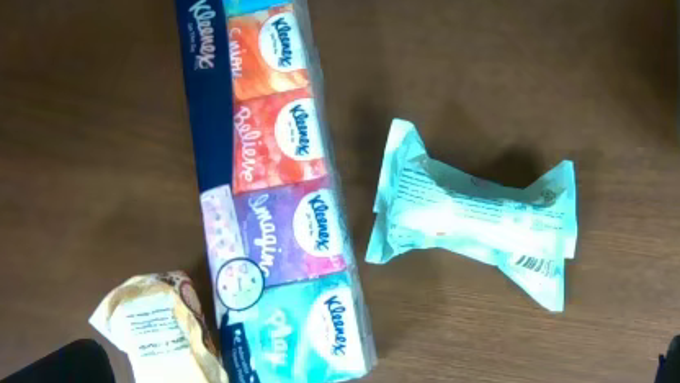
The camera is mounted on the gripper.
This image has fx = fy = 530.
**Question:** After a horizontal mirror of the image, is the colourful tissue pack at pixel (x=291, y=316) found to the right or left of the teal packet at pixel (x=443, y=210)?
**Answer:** right

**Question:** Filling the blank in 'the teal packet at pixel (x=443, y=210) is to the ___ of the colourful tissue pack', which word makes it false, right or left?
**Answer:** left

